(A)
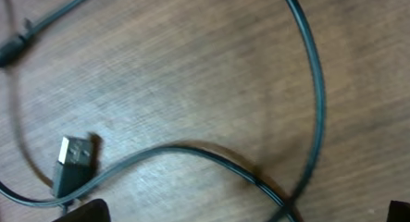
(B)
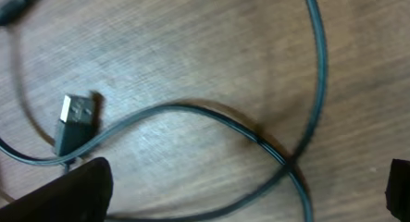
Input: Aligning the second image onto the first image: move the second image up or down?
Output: Down
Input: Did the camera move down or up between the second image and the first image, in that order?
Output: Up
